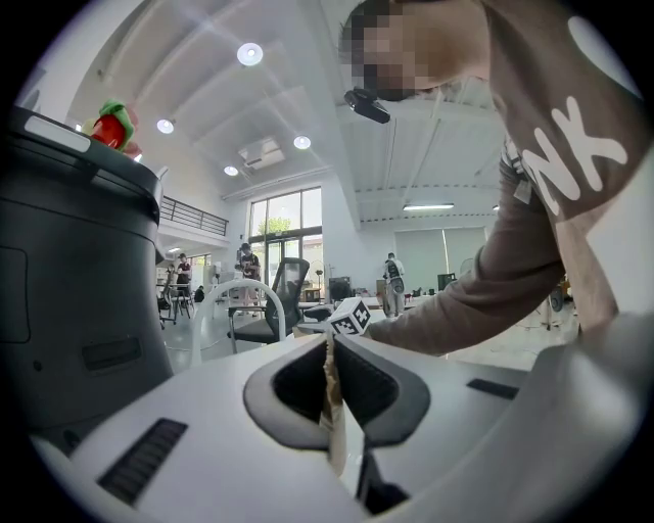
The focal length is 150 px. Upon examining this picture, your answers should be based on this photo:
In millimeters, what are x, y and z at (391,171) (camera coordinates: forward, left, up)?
(2374, -1132, 1583)

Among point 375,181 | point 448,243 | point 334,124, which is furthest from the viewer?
point 448,243

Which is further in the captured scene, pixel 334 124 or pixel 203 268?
pixel 203 268

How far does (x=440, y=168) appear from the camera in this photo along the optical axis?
211.5 cm

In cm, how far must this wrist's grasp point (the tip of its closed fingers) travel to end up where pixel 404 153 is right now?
273.2

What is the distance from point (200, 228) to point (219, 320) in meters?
4.334

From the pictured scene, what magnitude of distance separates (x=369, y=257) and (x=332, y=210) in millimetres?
2096

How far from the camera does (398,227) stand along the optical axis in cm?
476.2

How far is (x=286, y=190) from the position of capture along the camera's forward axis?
5.876 meters

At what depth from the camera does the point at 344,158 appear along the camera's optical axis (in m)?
1.800

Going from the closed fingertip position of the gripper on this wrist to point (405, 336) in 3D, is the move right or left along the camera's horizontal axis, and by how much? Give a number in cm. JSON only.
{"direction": "right", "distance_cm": 16.8}

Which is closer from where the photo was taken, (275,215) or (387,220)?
(387,220)

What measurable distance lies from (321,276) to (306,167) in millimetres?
4020

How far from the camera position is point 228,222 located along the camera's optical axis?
6.427 meters

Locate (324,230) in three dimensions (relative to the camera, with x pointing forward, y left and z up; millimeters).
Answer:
(5311, 109, 1066)

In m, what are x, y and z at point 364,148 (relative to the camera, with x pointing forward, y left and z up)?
(1.894, -0.527, 1.613)

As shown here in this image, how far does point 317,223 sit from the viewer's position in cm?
550.4

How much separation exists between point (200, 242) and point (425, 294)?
8415 mm

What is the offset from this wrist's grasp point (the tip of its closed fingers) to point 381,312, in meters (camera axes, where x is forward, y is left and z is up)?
(1.313, -0.522, -0.452)

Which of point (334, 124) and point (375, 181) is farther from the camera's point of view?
point (375, 181)

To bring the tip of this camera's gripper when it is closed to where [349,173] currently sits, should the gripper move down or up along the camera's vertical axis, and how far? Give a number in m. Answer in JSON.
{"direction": "up", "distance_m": 1.371}

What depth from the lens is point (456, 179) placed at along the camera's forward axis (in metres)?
2.341

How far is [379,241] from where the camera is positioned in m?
4.868

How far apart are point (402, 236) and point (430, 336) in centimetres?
514.5

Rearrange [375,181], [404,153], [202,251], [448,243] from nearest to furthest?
[404,153]
[375,181]
[448,243]
[202,251]

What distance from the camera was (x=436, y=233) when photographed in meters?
4.522

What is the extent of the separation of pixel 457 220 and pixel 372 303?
4.892 metres
